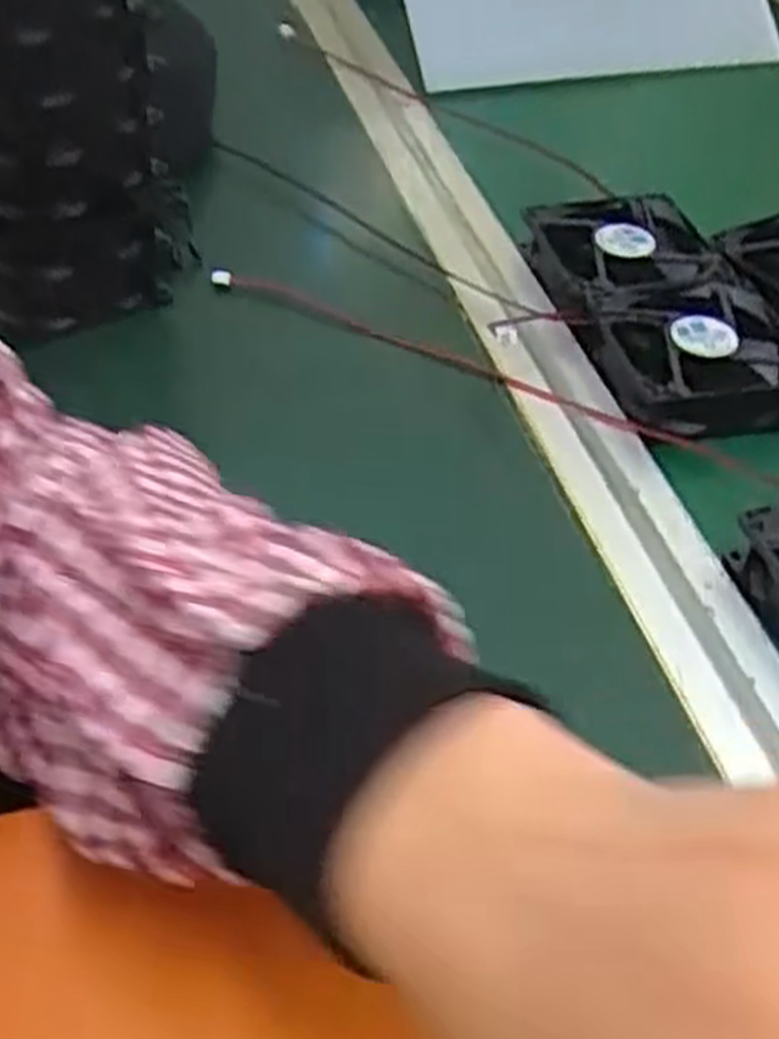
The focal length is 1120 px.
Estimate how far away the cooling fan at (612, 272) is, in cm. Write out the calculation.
Edge pixels: (530, 264), (708, 242)
Actual size ≈ 8.9 cm
Apparent size = sqrt((708 - 530)^2 + (264 - 242)^2) = 179 px
Depth = focal length * actual size / apparent size = 1120 * 8.9 / 179 = 55.7 cm
